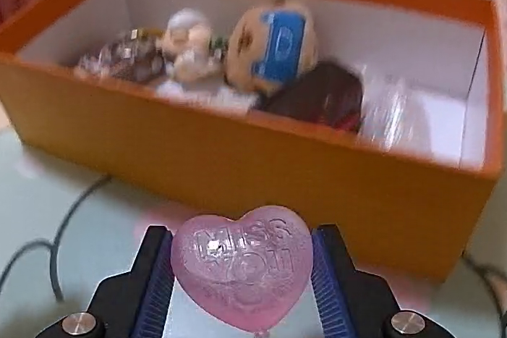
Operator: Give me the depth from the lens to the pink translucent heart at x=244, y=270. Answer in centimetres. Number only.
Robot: 10.8
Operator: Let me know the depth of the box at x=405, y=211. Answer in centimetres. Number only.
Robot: 13.7
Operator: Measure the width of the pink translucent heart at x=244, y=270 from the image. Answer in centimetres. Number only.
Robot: 3.6
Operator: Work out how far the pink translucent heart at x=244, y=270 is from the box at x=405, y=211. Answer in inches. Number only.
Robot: 2.4
